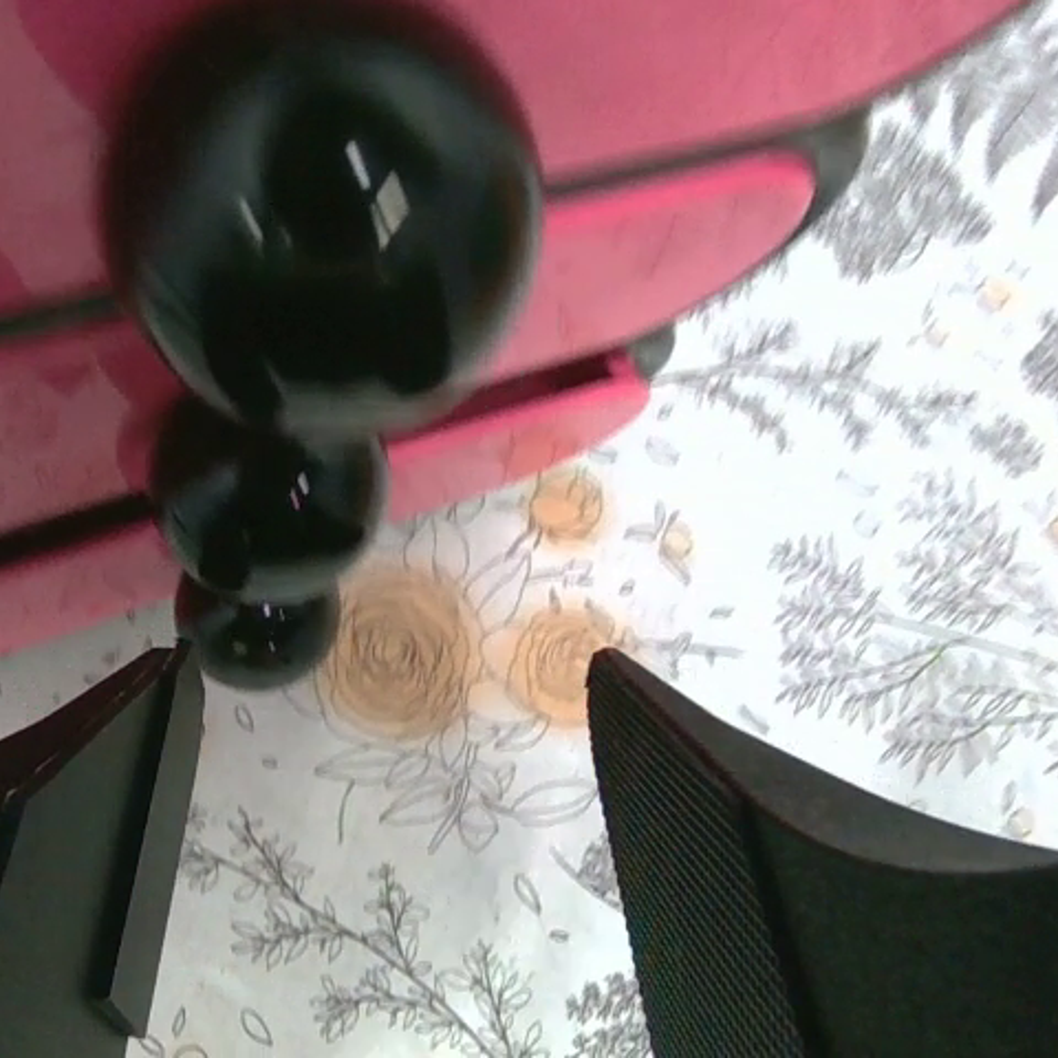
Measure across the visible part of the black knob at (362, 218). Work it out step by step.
Real size ≈ 2.8 cm
Edge pixels: (106, 218), (538, 218)
Size in pixels = 538 − 106 = 432 px
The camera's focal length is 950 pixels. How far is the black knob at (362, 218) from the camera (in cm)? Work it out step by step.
Depth = focal length × real size ÷ size in pixels = 950 × 2.8 ÷ 432 = 6.2 cm
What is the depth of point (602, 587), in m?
0.228
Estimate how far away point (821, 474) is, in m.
0.249
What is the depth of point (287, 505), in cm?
10.9
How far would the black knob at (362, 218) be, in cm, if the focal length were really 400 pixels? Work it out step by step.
Depth = focal length × real size ÷ size in pixels = 400 × 2.8 ÷ 432 = 2.6 cm
